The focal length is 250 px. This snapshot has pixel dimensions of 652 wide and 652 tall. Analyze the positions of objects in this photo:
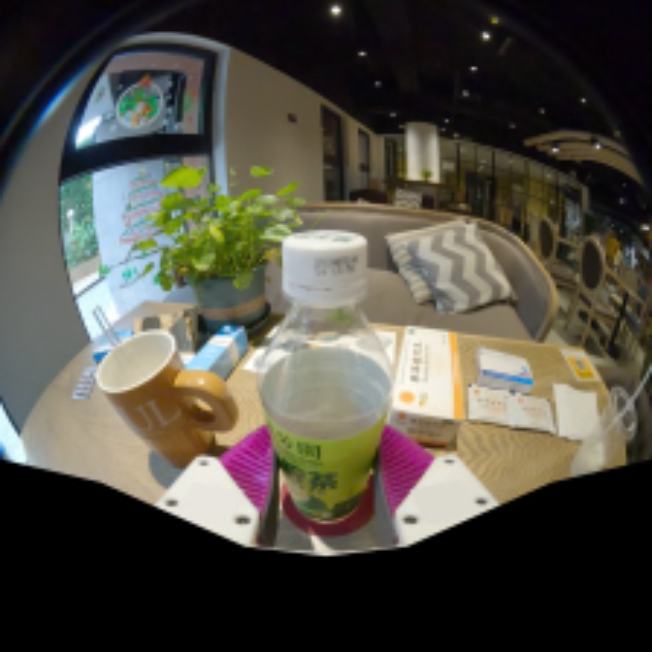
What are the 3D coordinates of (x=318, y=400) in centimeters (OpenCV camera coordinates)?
(-0.3, 2.6, 8.5)

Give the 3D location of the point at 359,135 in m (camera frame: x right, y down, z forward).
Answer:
(0.664, -3.947, 4.177)

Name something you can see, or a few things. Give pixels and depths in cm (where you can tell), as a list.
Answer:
- round wooden table [74, 432]
- potted green plant [222, 234]: 31.5 cm
- tan ceramic mug [146, 379]: 15.1 cm
- striped cushion [452, 269]: 93.3 cm
- clear plastic bottle [327, 374]

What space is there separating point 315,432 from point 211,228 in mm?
316

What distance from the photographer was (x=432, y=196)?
3304 millimetres

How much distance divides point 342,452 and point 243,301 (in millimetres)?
343

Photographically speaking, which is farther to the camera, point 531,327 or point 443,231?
point 443,231

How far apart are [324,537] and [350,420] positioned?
0.542 feet

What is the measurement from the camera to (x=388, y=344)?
15.60 inches

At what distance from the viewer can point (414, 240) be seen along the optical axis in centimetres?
106.7

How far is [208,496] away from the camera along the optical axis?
0.222 feet

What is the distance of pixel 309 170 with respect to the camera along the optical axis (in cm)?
260.2

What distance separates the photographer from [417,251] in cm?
102.0

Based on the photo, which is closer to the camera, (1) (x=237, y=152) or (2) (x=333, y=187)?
(1) (x=237, y=152)

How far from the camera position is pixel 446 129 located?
11.747 feet

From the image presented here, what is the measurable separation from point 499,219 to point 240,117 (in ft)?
18.32

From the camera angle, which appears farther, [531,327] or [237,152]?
[237,152]

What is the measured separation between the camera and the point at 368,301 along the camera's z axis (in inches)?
40.07
